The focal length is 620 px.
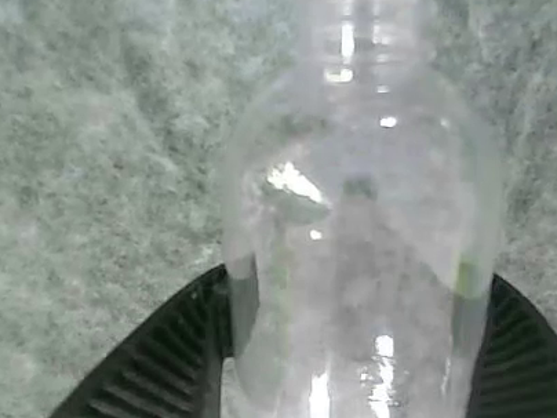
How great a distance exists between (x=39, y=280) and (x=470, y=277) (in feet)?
0.30

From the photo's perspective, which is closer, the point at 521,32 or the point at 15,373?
the point at 521,32

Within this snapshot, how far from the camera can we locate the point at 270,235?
0.12 meters

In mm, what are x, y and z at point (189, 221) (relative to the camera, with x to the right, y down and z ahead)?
(-18, 3, 132)

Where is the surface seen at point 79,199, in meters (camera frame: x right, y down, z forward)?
(-0.041, -0.002, 0.132)

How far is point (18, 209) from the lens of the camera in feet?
0.44

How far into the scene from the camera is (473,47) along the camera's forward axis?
11.0 centimetres

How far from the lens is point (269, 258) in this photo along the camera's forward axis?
0.12 m

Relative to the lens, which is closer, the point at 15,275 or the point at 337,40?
the point at 337,40

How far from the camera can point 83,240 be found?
0.14 meters

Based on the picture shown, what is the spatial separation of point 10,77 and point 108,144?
0.02 metres

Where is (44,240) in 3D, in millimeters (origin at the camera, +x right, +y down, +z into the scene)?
(-49, 7, 138)

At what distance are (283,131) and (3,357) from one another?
0.09m

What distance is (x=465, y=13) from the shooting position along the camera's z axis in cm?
10.7

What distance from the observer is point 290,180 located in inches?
4.56

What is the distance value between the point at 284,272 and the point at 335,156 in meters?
0.03

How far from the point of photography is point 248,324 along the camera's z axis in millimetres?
131

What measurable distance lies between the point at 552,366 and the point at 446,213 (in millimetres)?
33

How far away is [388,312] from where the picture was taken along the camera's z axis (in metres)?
0.13

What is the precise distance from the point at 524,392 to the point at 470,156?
43 mm
